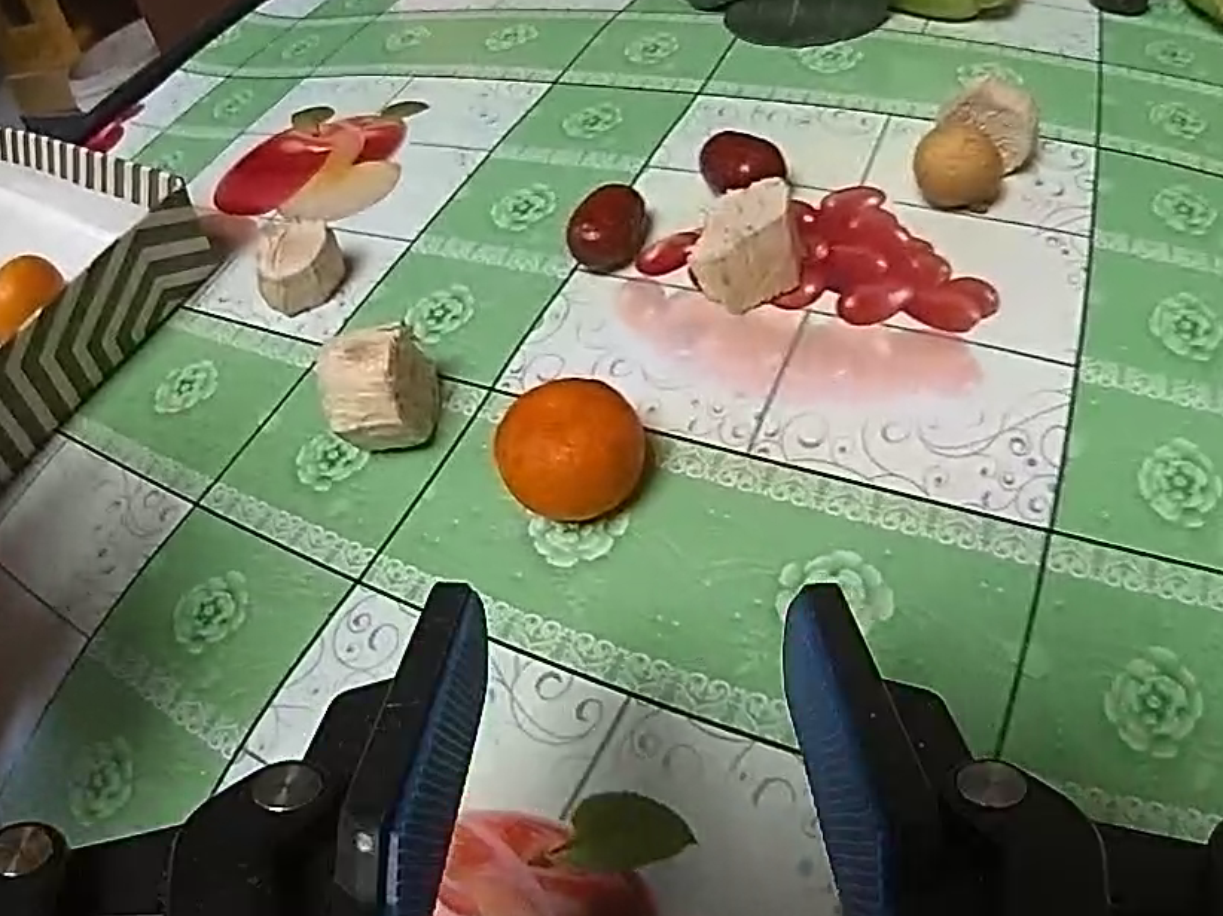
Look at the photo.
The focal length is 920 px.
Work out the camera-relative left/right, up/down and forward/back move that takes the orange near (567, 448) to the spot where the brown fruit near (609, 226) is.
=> 0.7 centimeters to the right, 5.5 centimeters up, 6.2 centimeters forward
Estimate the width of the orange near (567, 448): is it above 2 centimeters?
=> yes
